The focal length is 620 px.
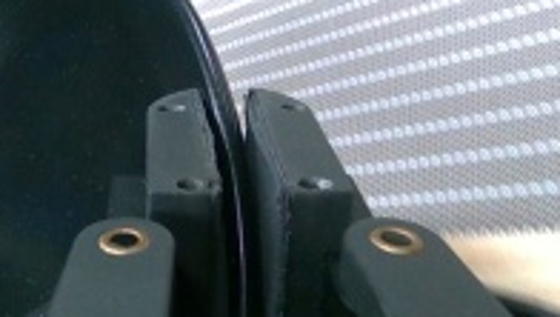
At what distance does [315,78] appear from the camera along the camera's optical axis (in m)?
0.27

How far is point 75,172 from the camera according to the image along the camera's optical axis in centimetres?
17.1

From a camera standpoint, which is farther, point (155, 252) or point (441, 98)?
point (441, 98)

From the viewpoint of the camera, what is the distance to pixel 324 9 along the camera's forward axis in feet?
0.91

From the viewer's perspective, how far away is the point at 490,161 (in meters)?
0.21

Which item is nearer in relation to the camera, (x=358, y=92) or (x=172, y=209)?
(x=172, y=209)

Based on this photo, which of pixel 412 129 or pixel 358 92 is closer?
pixel 412 129

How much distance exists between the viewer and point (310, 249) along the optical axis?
7.7cm

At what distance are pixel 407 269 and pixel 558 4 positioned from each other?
0.18 meters

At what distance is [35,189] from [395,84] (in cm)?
13.5

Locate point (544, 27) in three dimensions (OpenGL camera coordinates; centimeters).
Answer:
(8.3, 4.3, -21.3)

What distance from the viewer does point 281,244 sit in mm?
77

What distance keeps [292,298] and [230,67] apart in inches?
9.20

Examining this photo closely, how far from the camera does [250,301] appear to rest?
0.274 feet

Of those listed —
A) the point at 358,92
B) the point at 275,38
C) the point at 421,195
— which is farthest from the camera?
the point at 275,38

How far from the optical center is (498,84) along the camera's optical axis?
21.4cm

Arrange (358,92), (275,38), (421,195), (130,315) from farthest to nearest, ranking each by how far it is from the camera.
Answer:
1. (275,38)
2. (358,92)
3. (421,195)
4. (130,315)

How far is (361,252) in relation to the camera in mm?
69

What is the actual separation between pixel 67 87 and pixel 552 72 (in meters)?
0.15

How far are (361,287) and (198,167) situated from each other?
0.03m

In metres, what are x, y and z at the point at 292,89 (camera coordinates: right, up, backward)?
(0.005, 0.030, -0.270)

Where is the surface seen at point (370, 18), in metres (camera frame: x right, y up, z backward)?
(0.036, 0.057, -0.259)

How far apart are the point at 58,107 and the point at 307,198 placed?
0.402 feet
